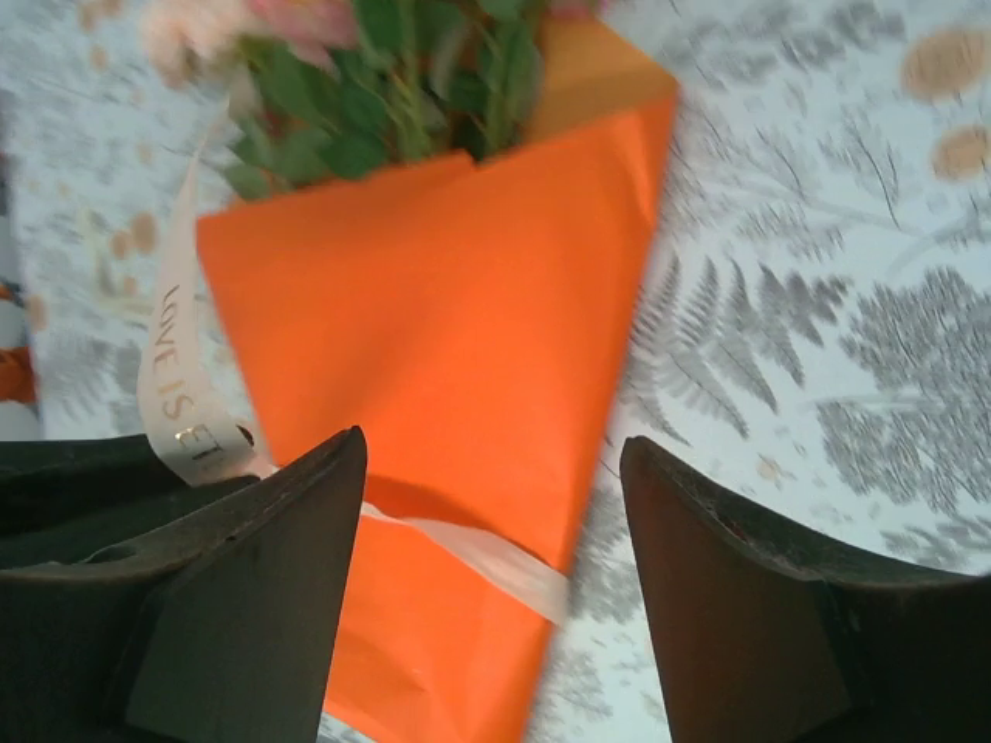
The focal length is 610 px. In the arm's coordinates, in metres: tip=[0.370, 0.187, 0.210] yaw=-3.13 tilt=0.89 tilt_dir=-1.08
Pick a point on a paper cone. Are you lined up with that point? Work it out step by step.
Paper cone: pixel (449, 387)
Going straight down, the gripper lands at: (686, 371)
Error right in the image ≈ -0.123 m
Error up in the image ≈ -0.013 m
Image right, in the arm's axes = (cos(yaw), sin(yaw)) = (cos(-3.13), sin(-3.13)) = (-1.000, -0.012)
Image up, in the arm's axes = (-sin(yaw), cos(yaw)) = (0.012, -1.000)
Move = error right · image right + error up · image up = -0.123 · (-1.000, -0.012) + (-0.013) · (0.012, -1.000) = (0.123, 0.014) m
Goal = tip + move = (0.370, 0.187) + (0.123, 0.014) = (0.493, 0.201) m
Length of the move = √(0.123² + 0.014²) = 0.124 m
Lined up (within 0.02 m)? 0.124 ≥ 0.02, so no
